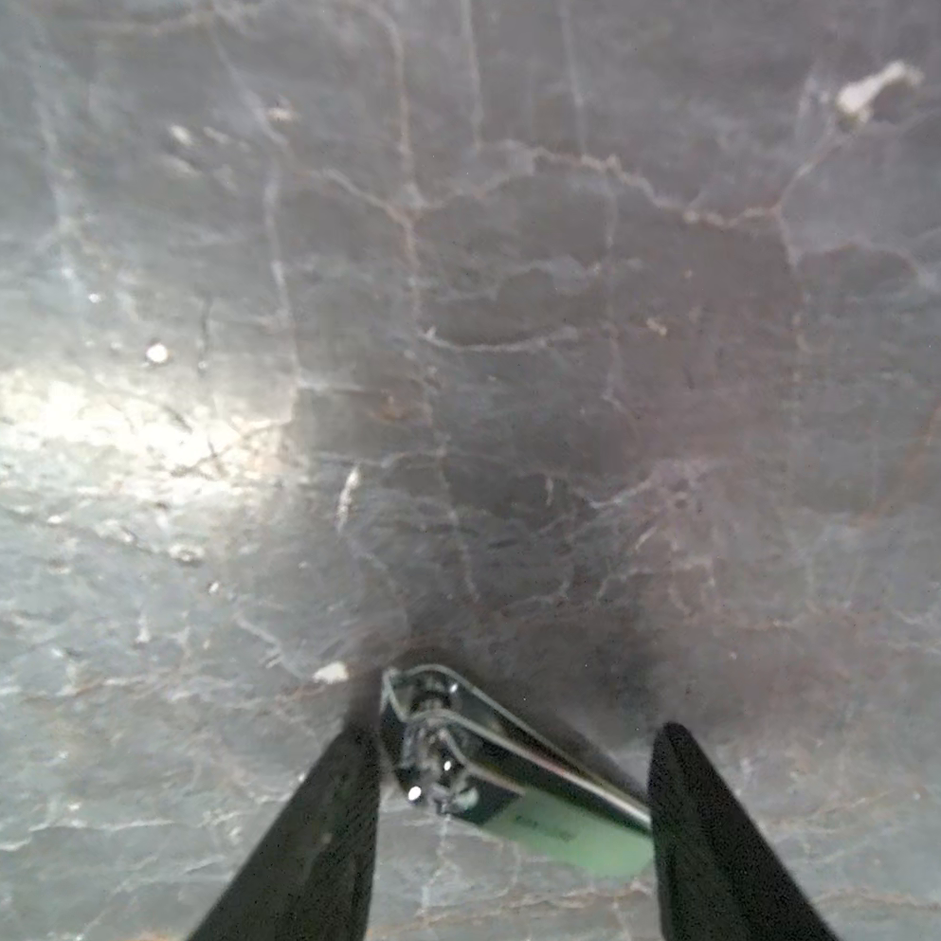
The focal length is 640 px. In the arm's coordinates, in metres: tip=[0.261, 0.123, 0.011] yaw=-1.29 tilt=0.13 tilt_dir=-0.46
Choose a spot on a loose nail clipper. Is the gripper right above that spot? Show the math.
Loose nail clipper: at (510, 798)
Spot straight below the gripper: (521, 783)
Offset right in the picture: about -0.002 m
Offset up in the picture: about 0.000 m
Picture right, in the arm's axes = (cos(yaw), sin(yaw)) = (cos(-1.29), sin(-1.29)) = (0.277, -0.961)
Picture up, in the arm's axes = (-sin(yaw), cos(yaw)) = (0.961, 0.277)
Move = offset right * picture right + offset up * picture up = -0.002 * (0.277, -0.961) + 0.000 * (0.961, 0.277) = (-0.001, 0.002) m
Target = tip + move = (0.261, 0.123) + (-0.001, 0.002) = (0.260, 0.125) m
Distance to move = sqrt((-0.001)^2 + 0.002^2) = 0.002 m
Lined up (within 0.02 m)? 0.002 < 0.02, so yes
